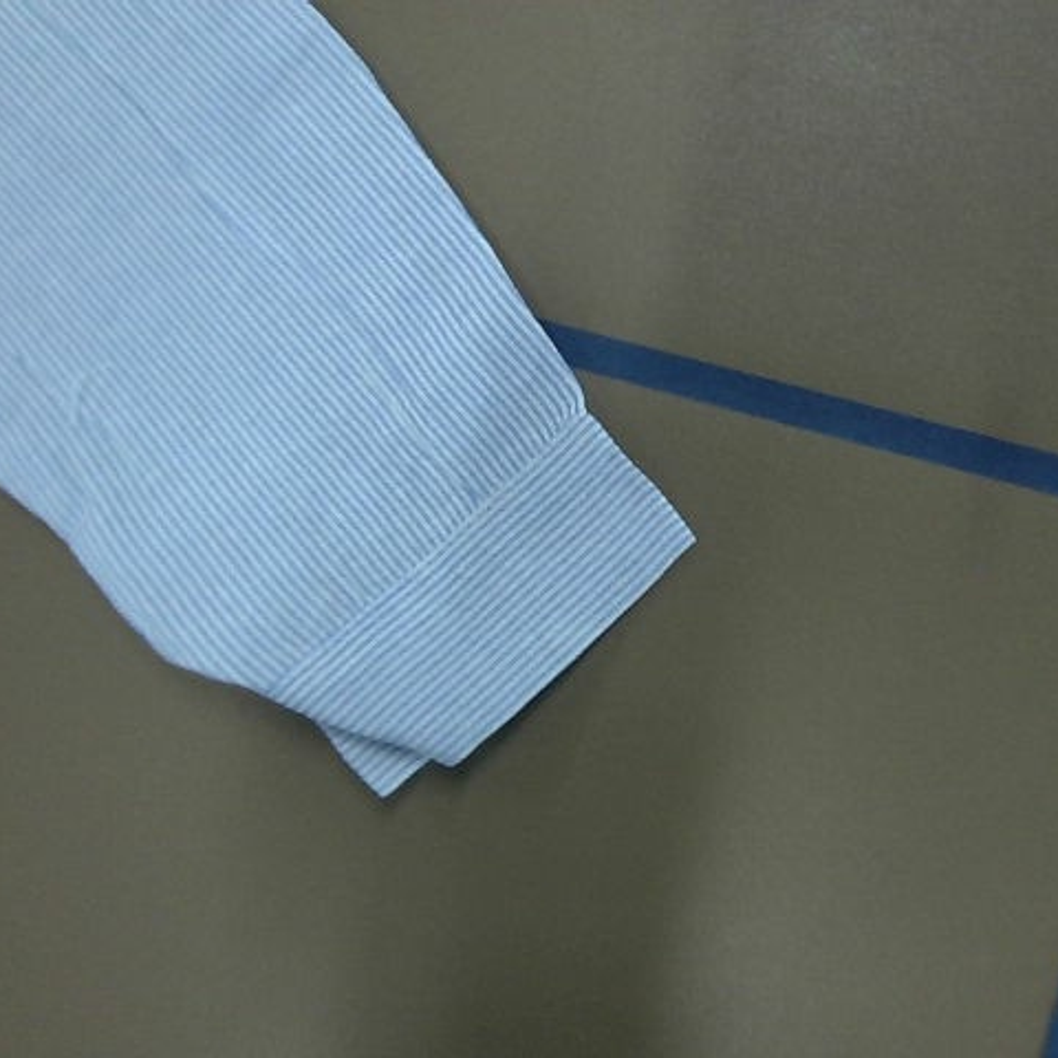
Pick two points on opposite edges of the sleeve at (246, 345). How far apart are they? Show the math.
True span ≈ 13.4 cm
Edges: (44, 517), (441, 181)
Span in the image = sqrt((441 - 44)^2 + (517 - 181)^2) = 520 px
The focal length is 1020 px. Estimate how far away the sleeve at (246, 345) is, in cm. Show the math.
Distance from the camera = focal length * true span / span in the image = 1020 * 13.4 / 520 = 26.3 cm
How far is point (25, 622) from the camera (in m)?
0.27
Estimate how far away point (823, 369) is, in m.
0.26
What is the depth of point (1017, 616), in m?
0.26
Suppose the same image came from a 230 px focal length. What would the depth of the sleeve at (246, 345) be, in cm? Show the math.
Distance from the camera = focal length * true span / span in the image = 230 * 13.4 / 520 = 5.9 cm
